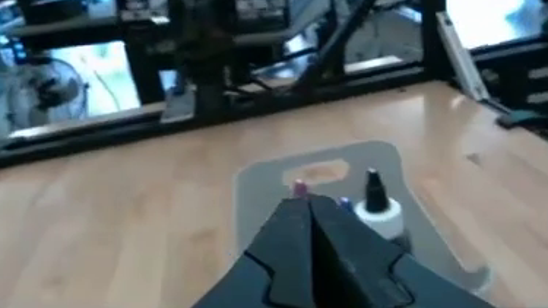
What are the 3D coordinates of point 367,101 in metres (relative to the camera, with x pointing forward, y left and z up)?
(0.726, -0.142, 0.081)

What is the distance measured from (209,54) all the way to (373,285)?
26.03 inches

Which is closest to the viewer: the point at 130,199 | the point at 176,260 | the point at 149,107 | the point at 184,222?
the point at 176,260

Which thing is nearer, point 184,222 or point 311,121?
point 184,222

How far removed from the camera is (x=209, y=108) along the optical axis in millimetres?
737

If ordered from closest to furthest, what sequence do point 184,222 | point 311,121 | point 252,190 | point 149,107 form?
point 252,190, point 184,222, point 311,121, point 149,107

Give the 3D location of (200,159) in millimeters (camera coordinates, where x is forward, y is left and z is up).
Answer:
(634, 98, -7)

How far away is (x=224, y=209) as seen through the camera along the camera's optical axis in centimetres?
51.3

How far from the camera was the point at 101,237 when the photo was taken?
49.7cm

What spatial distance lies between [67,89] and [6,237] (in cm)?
306.8

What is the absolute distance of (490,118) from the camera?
0.603 meters

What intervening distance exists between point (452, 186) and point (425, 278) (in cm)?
43.9

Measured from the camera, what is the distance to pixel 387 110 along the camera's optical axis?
0.683m

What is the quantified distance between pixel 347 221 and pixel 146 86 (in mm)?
1099

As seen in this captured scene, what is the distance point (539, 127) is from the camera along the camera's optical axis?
21.98 inches

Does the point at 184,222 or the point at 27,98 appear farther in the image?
the point at 27,98

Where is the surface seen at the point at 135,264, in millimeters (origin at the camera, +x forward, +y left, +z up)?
(446, 130, -104)

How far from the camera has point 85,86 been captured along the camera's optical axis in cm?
334.8

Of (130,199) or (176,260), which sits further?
(130,199)

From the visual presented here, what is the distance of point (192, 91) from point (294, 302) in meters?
0.781

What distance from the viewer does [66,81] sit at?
3.318m

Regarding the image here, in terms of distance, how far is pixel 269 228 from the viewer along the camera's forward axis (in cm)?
8.8

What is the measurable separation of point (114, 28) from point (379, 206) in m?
0.988
